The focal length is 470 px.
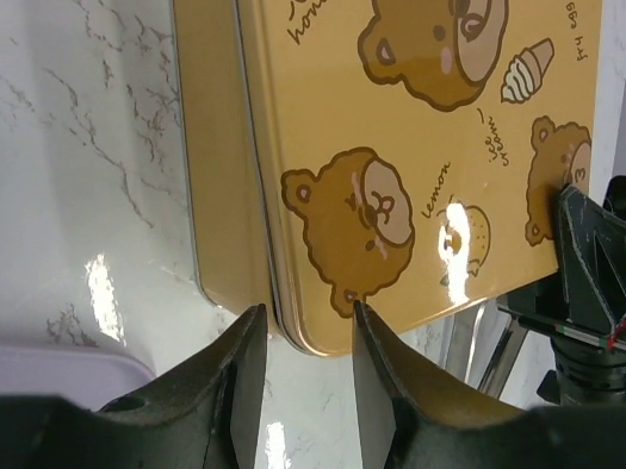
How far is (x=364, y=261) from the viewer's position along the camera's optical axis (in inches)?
6.98

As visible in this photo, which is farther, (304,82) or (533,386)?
(533,386)

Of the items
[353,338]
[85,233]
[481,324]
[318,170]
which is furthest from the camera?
[481,324]

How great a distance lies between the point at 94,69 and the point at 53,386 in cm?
12.4

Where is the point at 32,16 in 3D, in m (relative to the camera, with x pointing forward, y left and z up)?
(0.162, 0.096, 0.075)

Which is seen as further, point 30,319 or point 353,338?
point 30,319

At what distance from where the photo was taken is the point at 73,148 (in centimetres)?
17.6

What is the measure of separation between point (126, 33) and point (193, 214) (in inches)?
3.01

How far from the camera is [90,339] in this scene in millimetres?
190

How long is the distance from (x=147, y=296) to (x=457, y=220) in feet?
0.455

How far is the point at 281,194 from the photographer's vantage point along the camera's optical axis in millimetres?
157

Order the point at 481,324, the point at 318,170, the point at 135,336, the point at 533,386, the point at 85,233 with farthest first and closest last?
the point at 533,386
the point at 481,324
the point at 135,336
the point at 85,233
the point at 318,170

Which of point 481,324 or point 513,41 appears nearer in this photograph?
point 513,41

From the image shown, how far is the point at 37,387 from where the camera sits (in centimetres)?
17.7

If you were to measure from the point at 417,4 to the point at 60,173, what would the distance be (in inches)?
5.71

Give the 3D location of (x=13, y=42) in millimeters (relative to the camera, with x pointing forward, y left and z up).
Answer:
(159, 101, 65)

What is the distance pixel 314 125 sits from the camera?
157mm

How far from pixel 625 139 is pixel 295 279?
666 mm

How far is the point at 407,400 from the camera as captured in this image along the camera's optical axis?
74 mm

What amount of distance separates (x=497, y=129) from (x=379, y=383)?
155 millimetres

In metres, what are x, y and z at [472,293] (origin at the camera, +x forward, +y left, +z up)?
(0.211, -0.073, -0.027)

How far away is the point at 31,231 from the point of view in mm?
171

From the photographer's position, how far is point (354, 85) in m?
0.162
